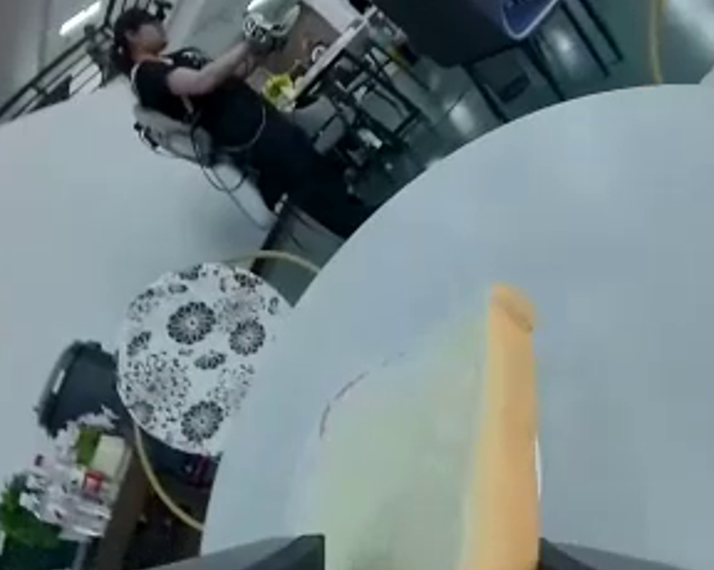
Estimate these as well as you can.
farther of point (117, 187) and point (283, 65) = point (283, 65)
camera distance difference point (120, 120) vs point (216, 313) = 7 ft
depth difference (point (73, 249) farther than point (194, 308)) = 6 ft
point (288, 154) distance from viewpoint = 5 ft
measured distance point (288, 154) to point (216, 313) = 3 ft
